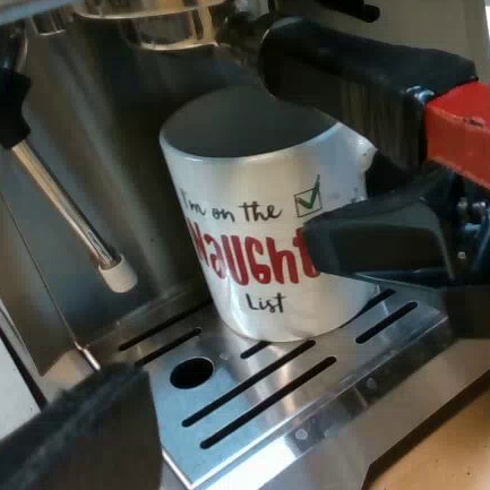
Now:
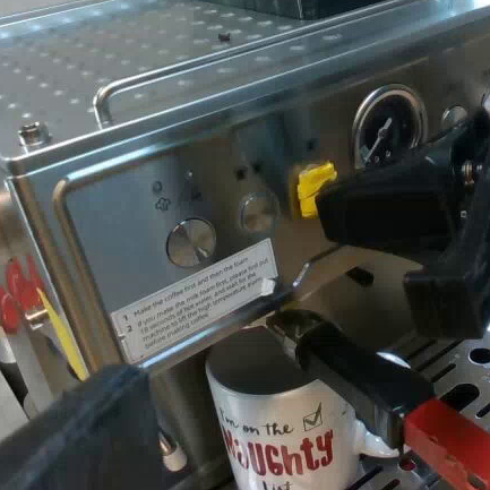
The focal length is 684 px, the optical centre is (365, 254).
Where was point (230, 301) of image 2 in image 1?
out of view
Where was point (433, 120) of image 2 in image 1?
out of view
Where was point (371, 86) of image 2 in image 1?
out of view
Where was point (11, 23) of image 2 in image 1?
out of view
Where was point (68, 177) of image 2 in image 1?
out of view
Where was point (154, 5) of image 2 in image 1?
out of view
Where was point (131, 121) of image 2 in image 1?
out of view
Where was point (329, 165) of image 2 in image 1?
out of view
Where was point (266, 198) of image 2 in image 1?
out of view
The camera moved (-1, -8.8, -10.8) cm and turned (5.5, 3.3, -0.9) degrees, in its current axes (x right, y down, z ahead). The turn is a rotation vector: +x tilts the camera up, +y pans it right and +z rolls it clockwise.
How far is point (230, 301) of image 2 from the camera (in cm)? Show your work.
Same point in image 1: out of view, so can't triangulate
Depth ≈ 28.3 cm
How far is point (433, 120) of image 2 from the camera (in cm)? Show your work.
Same point in image 1: out of view, so can't triangulate
Depth ≈ 33.3 cm
